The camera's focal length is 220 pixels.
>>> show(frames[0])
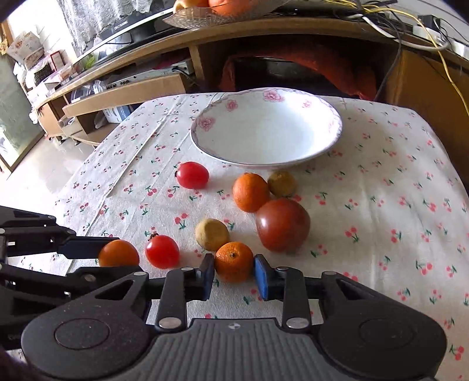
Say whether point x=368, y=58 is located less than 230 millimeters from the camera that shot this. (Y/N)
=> N
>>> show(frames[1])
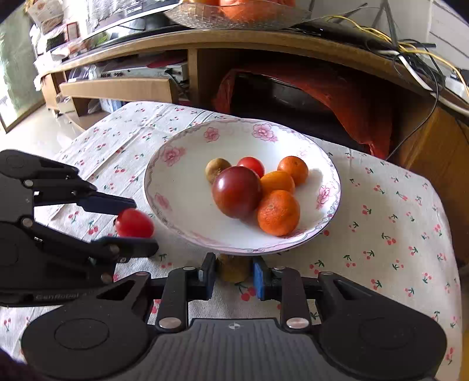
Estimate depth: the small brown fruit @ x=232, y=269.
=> 148 millimeters
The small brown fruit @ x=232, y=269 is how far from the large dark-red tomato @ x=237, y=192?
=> 59 millimeters
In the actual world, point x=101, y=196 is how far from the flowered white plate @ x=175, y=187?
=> 74 millimeters
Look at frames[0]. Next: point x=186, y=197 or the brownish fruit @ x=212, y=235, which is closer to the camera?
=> the brownish fruit @ x=212, y=235
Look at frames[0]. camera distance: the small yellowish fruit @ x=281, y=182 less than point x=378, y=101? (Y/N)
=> Y
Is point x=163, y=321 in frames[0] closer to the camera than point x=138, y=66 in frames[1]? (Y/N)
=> Y
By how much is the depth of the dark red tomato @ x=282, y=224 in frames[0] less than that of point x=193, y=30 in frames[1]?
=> 133 millimeters
